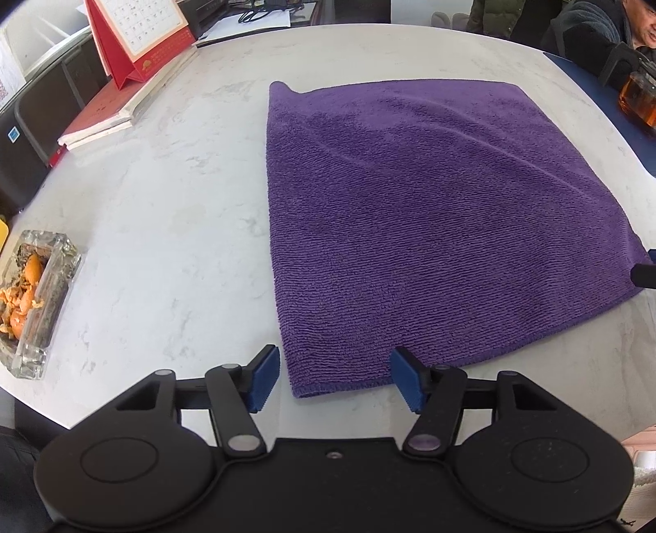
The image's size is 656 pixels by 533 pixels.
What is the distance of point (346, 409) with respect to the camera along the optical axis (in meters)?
0.159

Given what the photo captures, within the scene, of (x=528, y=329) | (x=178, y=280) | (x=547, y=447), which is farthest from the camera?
(x=178, y=280)

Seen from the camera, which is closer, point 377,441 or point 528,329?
point 377,441

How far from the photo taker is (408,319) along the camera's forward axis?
17.5 cm

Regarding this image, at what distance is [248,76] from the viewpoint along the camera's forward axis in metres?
0.349

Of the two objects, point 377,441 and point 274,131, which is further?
point 274,131

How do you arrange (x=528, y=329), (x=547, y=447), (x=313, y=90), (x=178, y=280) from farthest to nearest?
1. (x=313, y=90)
2. (x=178, y=280)
3. (x=528, y=329)
4. (x=547, y=447)

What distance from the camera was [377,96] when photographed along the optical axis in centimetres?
28.2

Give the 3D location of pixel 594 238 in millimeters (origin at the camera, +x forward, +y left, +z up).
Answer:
(189, -216, 36)

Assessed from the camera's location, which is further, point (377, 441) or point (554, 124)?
point (554, 124)

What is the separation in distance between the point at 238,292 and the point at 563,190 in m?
0.282

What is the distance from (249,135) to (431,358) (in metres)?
0.261

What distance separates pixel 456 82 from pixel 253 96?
0.251m

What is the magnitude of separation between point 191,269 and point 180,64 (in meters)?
0.466

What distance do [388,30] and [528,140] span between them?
1.233 ft

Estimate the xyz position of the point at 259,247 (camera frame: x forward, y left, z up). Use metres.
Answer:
(0.211, 0.055, 0.024)

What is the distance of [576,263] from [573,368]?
3.17 inches

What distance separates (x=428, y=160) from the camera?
9.05 inches

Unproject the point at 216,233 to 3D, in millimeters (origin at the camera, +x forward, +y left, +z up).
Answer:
(221, 92, 36)

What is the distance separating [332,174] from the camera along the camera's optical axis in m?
0.227

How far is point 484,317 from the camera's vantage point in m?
0.171

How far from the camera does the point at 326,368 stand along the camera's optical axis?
16.3cm

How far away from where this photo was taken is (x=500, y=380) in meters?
0.087
